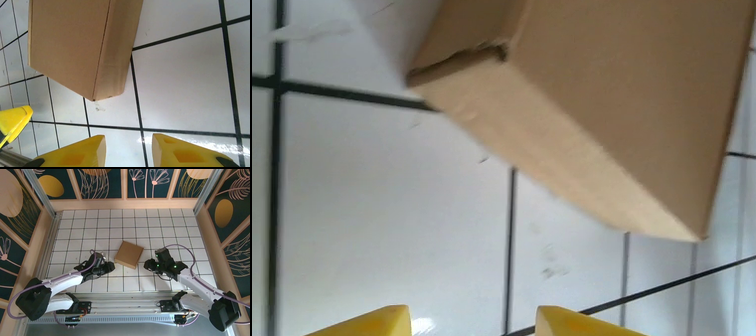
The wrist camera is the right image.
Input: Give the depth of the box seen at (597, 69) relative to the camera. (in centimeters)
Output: About 13.4 cm.
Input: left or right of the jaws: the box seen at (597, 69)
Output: Right.
